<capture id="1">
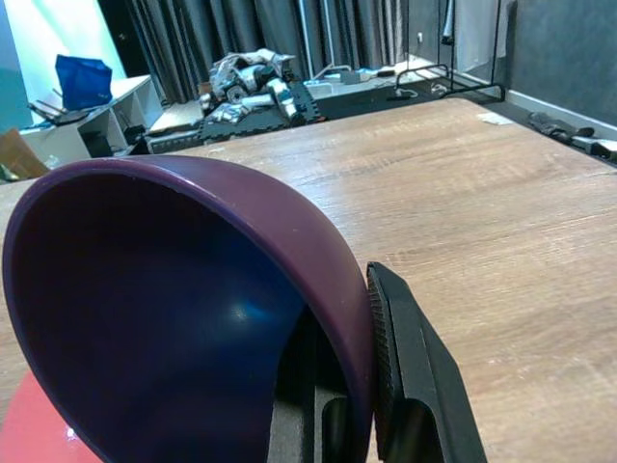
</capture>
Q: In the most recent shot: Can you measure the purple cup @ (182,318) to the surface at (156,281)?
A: As the crow flies, the purple cup @ (182,318) to the surface at (156,281) is 1.7 cm.
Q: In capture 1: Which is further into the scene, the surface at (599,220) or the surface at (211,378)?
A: Between the surface at (599,220) and the surface at (211,378), the one lying at greater depth is the surface at (599,220).
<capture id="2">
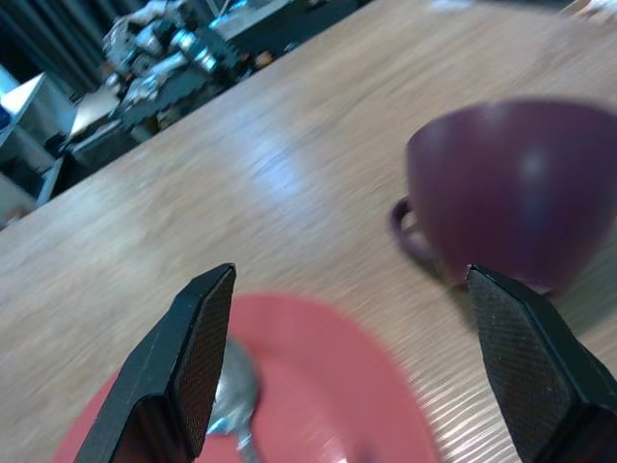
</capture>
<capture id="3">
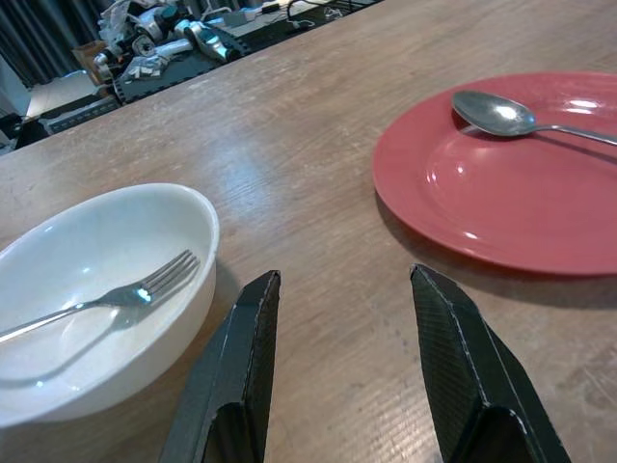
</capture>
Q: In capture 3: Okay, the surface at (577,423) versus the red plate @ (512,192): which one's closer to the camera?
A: Out of the surface at (577,423) and the red plate @ (512,192), closest to the camera is the surface at (577,423).
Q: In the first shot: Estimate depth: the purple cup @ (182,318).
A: The purple cup @ (182,318) has a depth from the camera of 13.6 cm.
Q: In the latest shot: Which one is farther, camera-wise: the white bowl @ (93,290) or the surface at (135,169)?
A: Of the white bowl @ (93,290) and the surface at (135,169), the one farther from the camera is the surface at (135,169).
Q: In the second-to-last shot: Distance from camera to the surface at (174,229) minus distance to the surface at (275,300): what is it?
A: With the surface at (275,300) set to zero depth, the surface at (174,229) sits at 12.8 cm.
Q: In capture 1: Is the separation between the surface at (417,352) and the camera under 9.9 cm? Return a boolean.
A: True
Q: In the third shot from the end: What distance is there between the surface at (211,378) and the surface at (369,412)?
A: The surface at (211,378) and the surface at (369,412) are 8.5 cm apart.
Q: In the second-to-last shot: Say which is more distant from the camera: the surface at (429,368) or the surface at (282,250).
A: Between the surface at (429,368) and the surface at (282,250), the more distant from the lens is the surface at (282,250).
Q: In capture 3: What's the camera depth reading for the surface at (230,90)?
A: From where the picture was taken, the surface at (230,90) is about 51.1 cm away.
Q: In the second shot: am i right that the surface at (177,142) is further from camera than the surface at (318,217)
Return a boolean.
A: True
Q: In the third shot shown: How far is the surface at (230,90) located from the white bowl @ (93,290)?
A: The Euclidean distance from the surface at (230,90) to the white bowl @ (93,290) measures 34.6 cm.
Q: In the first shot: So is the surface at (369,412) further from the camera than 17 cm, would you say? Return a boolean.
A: False
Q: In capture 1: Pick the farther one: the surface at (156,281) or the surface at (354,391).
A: For the surface at (156,281) versus the surface at (354,391), the deeper object is the surface at (156,281).
